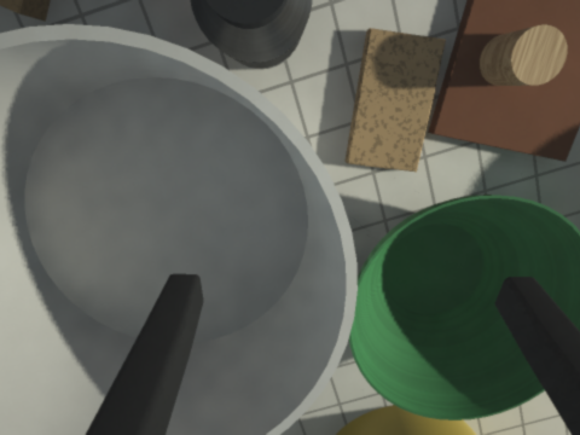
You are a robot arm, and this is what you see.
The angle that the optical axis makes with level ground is 72 degrees.
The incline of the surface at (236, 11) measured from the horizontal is 0 degrees.
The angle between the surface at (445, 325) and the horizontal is 52 degrees.
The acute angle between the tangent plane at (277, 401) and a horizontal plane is 85 degrees.
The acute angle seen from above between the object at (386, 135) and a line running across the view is 83 degrees.
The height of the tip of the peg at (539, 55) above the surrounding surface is 34 mm.
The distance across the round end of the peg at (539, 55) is 28 mm.
